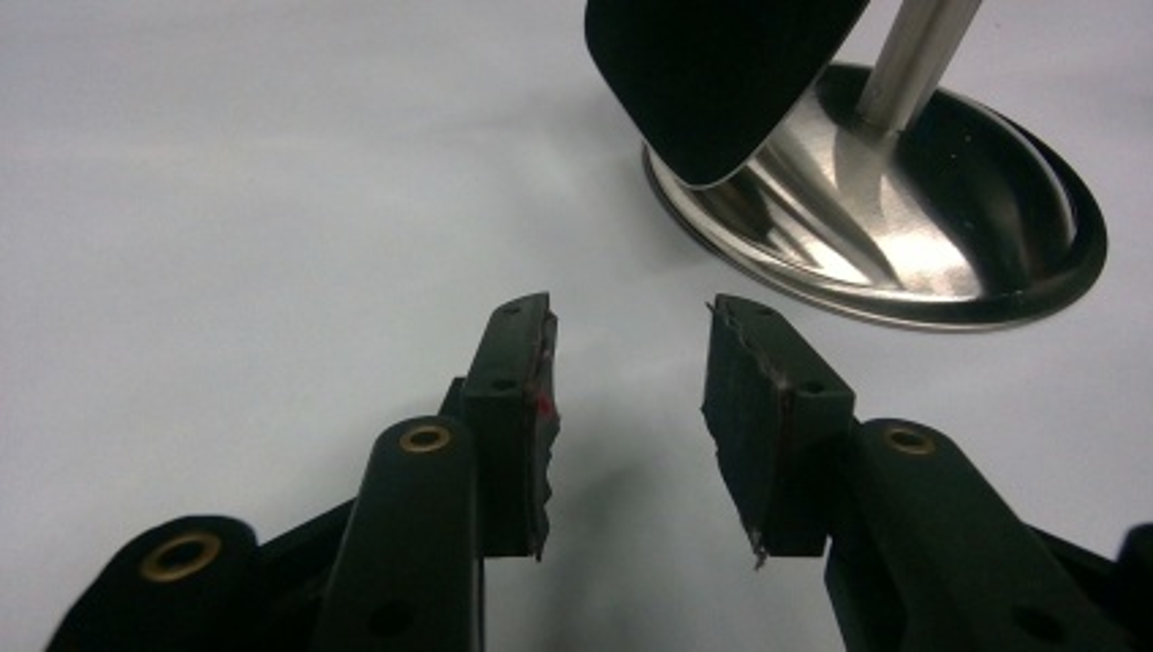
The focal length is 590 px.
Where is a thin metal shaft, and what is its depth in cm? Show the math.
Pixel: (898, 99)
Edges: (888, 42), (941, 70)
Span in pixels = √((941 − 888)² + (70 − 42)²) = 60 px
Actual span ≈ 1.8 cm
Distance from the camera = focal length × actual span / span in pixels = 590 × 1.8 / 60 = 17.7 cm
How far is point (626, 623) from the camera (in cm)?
10.8
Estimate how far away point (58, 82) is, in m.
0.22
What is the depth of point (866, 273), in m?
0.16
